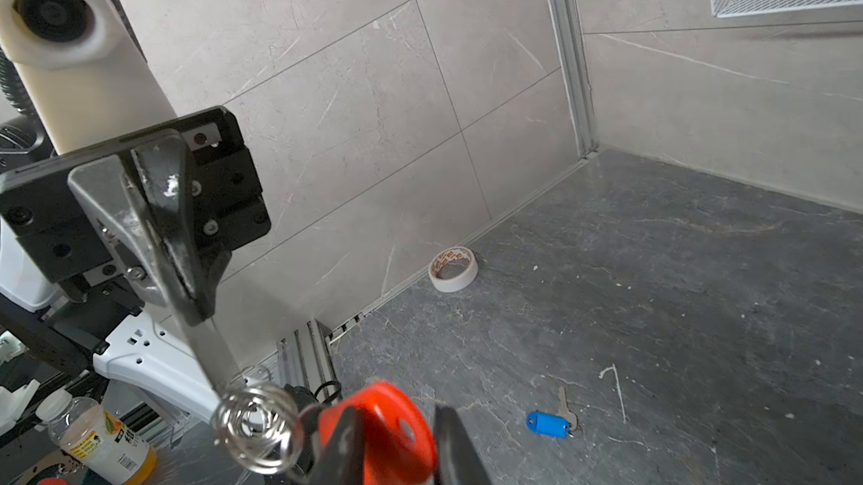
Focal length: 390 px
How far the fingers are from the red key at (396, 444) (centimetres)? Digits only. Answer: 0.8
